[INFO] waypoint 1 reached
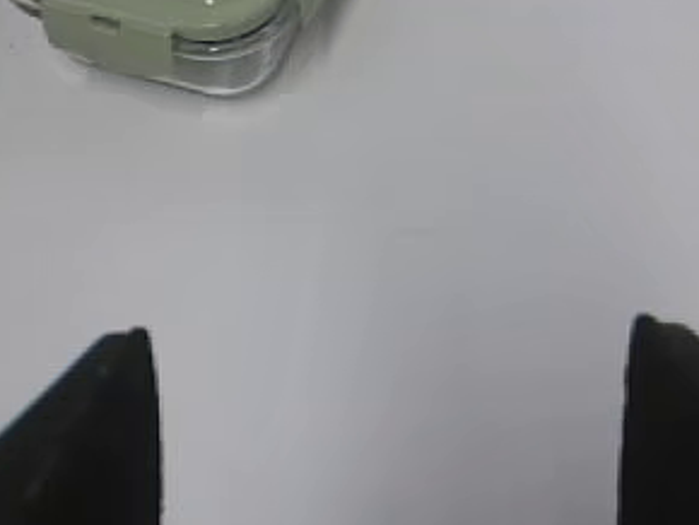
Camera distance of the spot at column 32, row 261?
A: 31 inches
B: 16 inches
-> B
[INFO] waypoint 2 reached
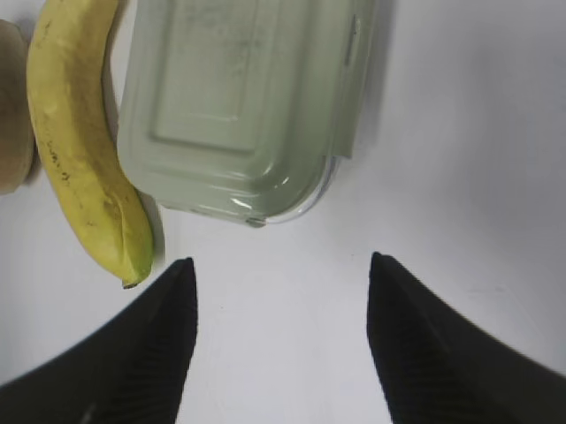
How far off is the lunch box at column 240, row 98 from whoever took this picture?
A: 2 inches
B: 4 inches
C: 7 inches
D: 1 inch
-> C
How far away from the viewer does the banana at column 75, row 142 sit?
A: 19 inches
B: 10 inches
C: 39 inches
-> B
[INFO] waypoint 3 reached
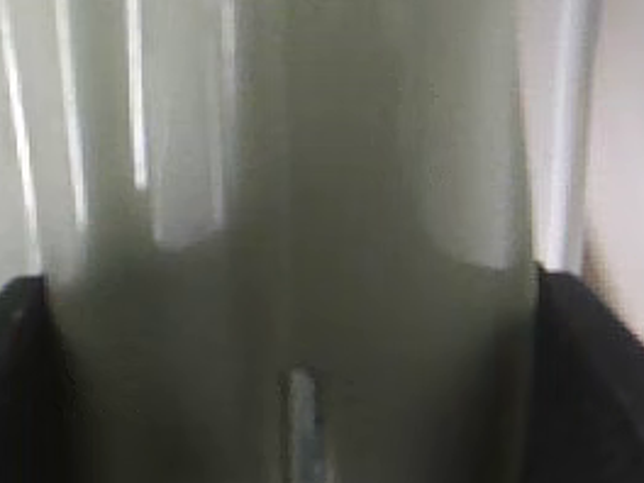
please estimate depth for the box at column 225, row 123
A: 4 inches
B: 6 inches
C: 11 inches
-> A
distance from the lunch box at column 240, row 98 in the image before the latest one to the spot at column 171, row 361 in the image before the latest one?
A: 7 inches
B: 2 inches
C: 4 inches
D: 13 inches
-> C
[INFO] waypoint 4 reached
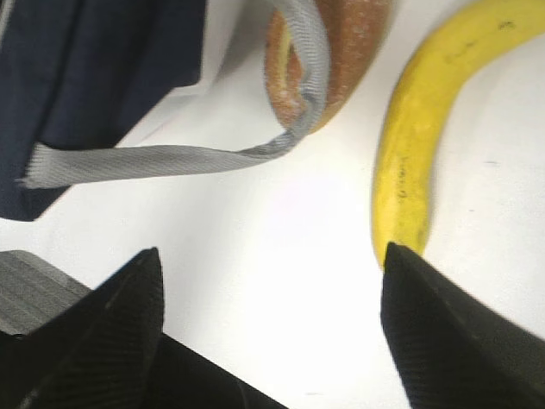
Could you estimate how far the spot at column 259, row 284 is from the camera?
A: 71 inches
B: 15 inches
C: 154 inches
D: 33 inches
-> B
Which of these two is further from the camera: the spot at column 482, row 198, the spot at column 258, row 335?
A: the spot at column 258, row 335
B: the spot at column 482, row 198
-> A
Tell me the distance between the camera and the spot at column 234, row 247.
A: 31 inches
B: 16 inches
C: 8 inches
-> B
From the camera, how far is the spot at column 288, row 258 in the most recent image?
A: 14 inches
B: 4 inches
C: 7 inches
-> A
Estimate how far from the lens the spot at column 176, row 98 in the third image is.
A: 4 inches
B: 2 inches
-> A
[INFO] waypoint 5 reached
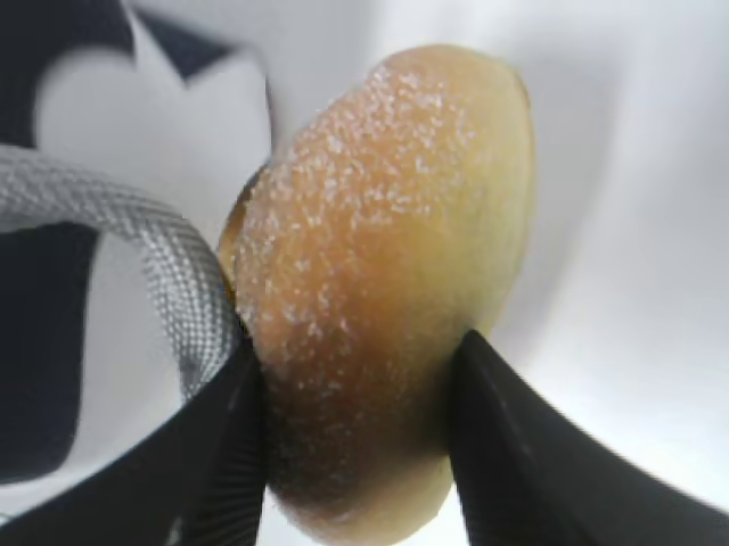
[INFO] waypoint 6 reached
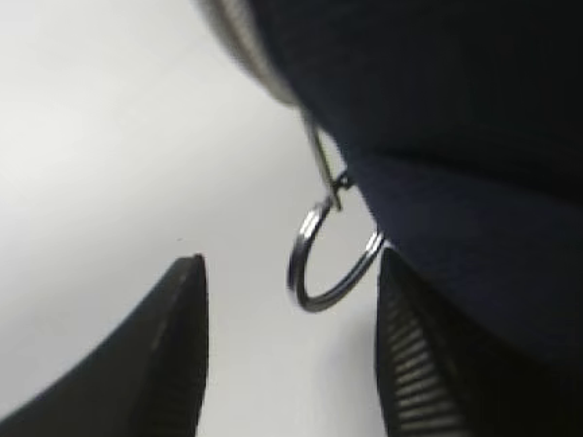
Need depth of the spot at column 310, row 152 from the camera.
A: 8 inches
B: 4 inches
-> A
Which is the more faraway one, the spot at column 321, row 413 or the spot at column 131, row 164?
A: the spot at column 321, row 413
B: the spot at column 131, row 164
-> B
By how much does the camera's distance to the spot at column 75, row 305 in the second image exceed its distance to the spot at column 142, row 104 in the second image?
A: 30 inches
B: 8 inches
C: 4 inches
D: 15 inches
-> C
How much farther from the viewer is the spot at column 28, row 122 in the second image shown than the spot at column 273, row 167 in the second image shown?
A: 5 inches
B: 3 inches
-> A
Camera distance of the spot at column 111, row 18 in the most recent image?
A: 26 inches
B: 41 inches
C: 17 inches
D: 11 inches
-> D
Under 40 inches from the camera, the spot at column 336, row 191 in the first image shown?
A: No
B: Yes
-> B
